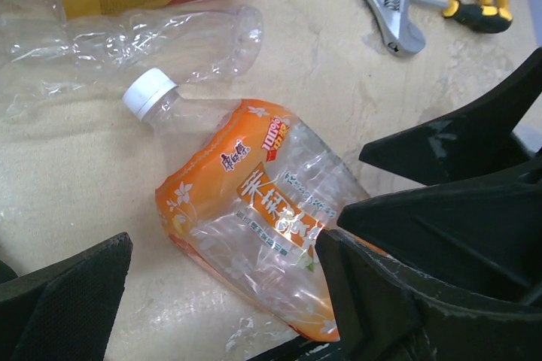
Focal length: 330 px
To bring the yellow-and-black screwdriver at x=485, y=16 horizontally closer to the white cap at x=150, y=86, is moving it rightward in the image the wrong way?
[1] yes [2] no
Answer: [1]
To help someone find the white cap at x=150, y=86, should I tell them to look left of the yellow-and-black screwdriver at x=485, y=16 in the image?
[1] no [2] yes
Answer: [2]
